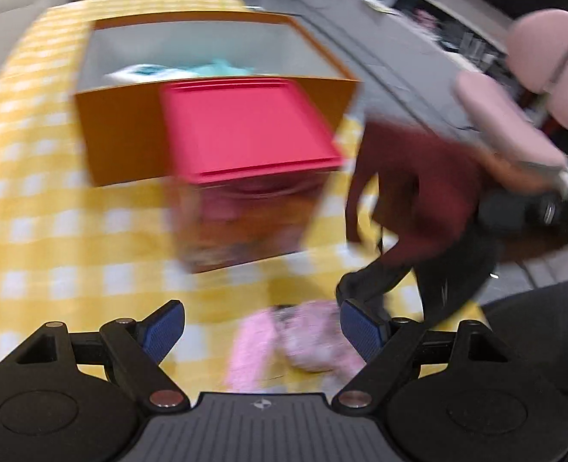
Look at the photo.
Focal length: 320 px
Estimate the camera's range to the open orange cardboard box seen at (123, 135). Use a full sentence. The scene depth at the open orange cardboard box seen at (123, 135) is 25.4 centimetres.
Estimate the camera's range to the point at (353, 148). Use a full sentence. The scene depth at the point at (353, 148) is 42.8 centimetres.
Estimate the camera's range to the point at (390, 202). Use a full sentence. The scene depth at the point at (390, 202) is 17.0 centimetres.
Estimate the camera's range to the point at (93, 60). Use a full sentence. The scene depth at the point at (93, 60) is 30.8 centimetres.
